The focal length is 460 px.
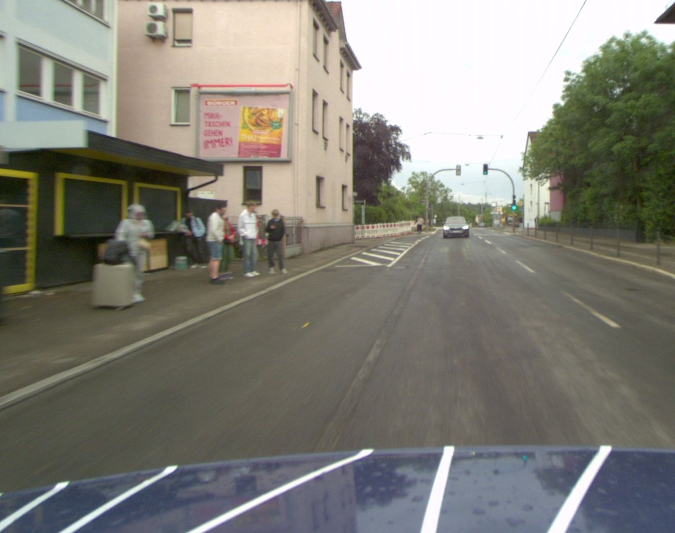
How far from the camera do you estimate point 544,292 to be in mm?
9023

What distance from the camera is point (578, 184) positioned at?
111 ft

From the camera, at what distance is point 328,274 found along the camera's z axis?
1391cm

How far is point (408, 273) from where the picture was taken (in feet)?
42.6

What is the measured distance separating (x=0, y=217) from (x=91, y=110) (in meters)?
9.18

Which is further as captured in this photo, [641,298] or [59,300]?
[59,300]

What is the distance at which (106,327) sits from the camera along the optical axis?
817 cm

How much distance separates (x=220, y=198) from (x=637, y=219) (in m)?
20.8

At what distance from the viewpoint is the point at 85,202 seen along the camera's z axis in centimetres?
1134

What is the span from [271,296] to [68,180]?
4.65 metres

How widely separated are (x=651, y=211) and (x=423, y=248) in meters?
11.5

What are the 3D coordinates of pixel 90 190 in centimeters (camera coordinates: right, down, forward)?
(-506, -172, 1142)

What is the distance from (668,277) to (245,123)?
15992 millimetres

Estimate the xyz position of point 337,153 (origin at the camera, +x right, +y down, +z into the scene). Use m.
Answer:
(0.18, -5.73, 23.53)

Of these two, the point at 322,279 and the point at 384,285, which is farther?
the point at 322,279

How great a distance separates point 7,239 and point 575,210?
35331mm

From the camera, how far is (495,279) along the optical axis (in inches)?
428

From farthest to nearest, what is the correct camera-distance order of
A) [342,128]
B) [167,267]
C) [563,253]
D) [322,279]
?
[342,128], [563,253], [167,267], [322,279]

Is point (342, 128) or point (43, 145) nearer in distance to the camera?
point (43, 145)

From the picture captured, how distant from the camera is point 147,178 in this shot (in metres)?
13.1

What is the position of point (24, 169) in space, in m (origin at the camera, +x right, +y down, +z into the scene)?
(-5.46, -1.84, 9.95)

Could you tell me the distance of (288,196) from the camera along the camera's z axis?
19.2 metres

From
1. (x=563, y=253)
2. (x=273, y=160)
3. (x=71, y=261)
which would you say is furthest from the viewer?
(x=273, y=160)
